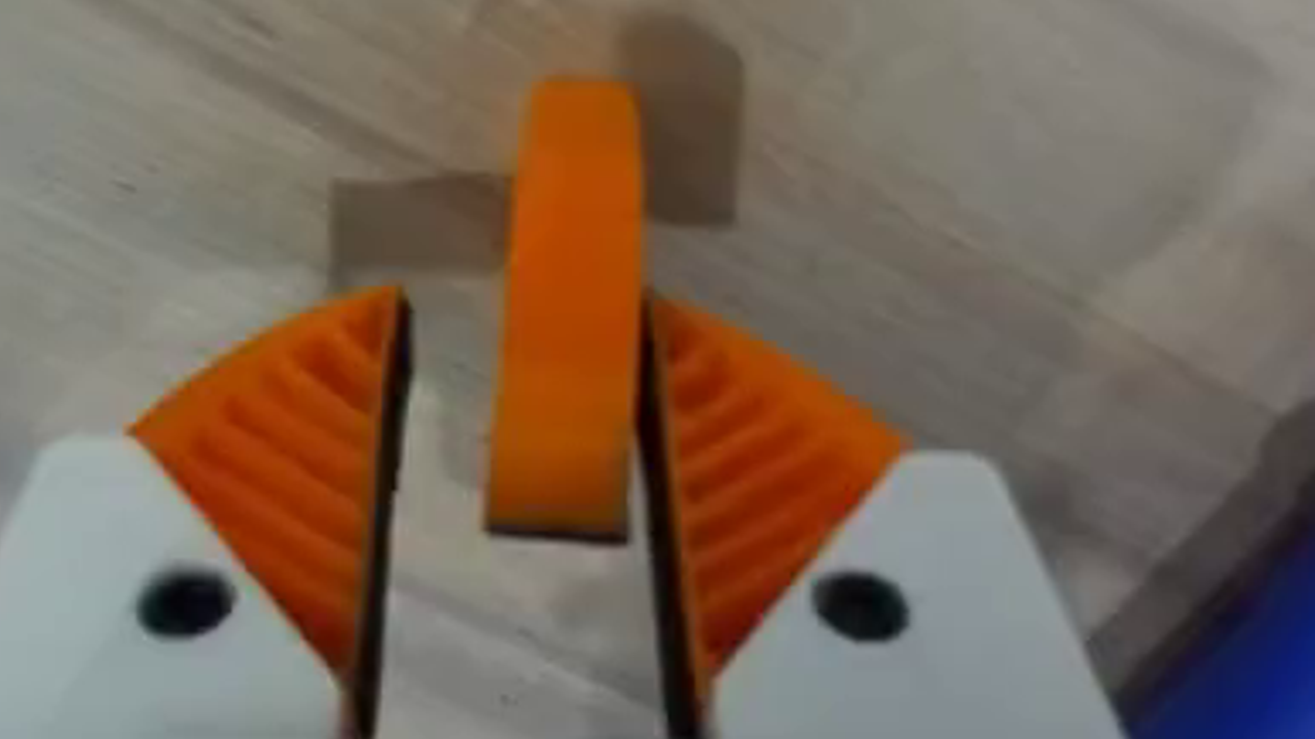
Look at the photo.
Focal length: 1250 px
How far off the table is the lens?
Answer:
23.3 cm
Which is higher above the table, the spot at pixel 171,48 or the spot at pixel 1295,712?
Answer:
The spot at pixel 1295,712
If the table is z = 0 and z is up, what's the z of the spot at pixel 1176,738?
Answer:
2.2 cm
